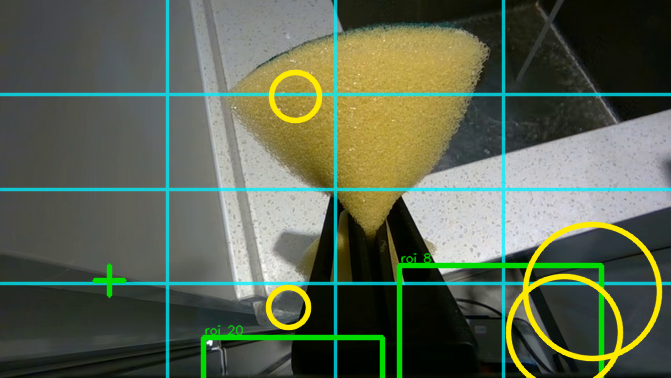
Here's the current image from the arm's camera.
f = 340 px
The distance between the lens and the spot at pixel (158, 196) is 18 centimeters.
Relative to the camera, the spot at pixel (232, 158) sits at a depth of 31 centimeters.
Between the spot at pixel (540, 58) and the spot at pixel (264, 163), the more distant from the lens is the spot at pixel (540, 58).
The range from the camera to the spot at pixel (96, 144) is 14 centimeters.
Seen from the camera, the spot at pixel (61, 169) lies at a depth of 12 centimeters.
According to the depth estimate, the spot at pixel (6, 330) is 11 centimeters from the camera.
